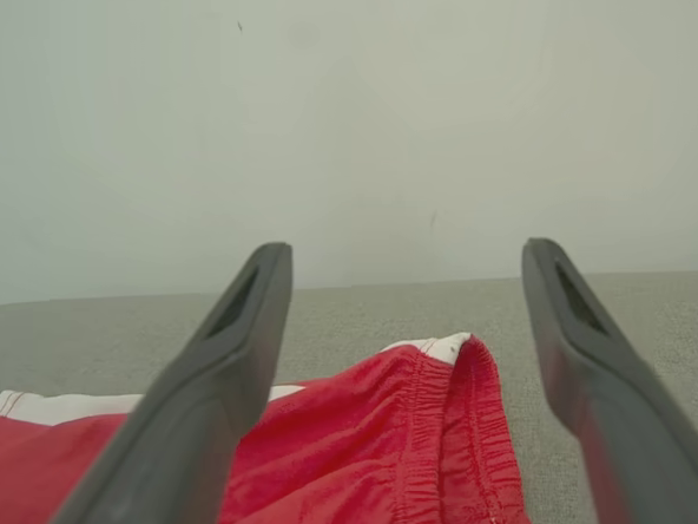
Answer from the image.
The distance from the camera to the spot at column 152, row 38 is 0.696 m.
The direct distance between the spot at column 603, row 476 and the spot at column 621, row 50 works out to 0.576 m.
From the camera's viewpoint, the farther of the spot at column 474, row 56 and the spot at column 120, row 236 is the spot at column 120, row 236.
Measured from the camera, the closer of the spot at column 191, row 423 and the spot at column 621, row 50 is the spot at column 191, row 423.
The z-distance from the camera to the spot at column 603, row 476 is 0.070 m.
The spot at column 387, row 182 sits 0.670 m from the camera.
Measured point to point, the spot at column 191, row 423 and the spot at column 474, row 56 are 0.581 m apart.
